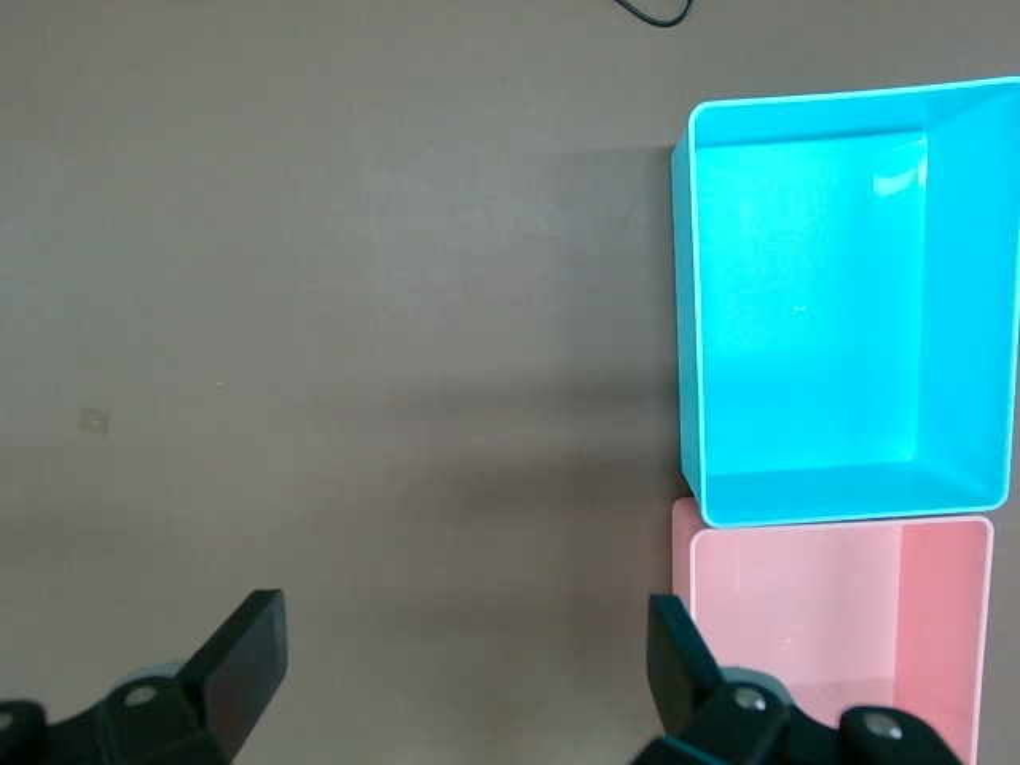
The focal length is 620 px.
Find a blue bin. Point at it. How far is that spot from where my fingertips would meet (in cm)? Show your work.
Where the fingertips would meet: at (473, 609), depth: about 16.4 cm
Blue bin: at (848, 222), depth: about 54.1 cm
Forward = object depth - fingertip depth = 54.1 - 16.4 = 37.7 cm
Right of the fingertips: about 30.7 cm
Down from the fingertips: about -20.4 cm
Distance = sqrt(forward^2 + right^2 + down^2) = sqrt(37.7^2 + 30.7^2 + (-20.4)^2) = 52.7 cm
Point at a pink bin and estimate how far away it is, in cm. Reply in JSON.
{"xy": [866, 612], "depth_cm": 60.0}
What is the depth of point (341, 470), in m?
0.59
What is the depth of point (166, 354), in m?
0.57
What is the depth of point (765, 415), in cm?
57.2
